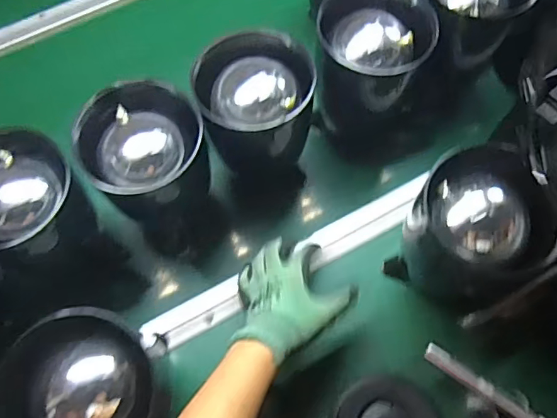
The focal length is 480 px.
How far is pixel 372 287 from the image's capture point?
0.611 meters

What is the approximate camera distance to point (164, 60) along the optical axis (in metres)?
0.891

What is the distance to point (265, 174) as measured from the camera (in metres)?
0.732

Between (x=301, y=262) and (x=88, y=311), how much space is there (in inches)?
8.97

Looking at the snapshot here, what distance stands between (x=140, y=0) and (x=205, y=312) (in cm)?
52.2

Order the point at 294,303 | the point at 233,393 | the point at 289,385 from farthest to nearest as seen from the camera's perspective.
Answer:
the point at 289,385
the point at 294,303
the point at 233,393

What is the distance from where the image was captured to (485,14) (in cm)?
59.0

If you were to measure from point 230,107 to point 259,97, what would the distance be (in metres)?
0.034

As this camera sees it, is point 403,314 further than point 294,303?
Yes

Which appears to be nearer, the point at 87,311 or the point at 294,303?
the point at 87,311

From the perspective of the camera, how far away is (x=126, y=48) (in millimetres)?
857

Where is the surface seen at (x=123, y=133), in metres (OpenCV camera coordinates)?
(-0.166, -0.081, 0.519)

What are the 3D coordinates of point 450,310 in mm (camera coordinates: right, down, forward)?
(215, 126, 601)

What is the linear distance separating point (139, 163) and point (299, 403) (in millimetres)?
323

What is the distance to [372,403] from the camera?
20.87 inches

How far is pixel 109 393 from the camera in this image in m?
0.418

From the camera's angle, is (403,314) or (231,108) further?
(403,314)

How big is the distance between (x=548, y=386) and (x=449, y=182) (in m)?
0.285

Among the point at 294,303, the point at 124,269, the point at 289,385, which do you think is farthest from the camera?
the point at 124,269

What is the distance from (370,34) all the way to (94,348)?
439mm

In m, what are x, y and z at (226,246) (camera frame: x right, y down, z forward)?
(-0.073, 0.053, 0.678)

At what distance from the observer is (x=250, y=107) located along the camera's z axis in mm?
537

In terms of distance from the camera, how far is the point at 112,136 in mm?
513
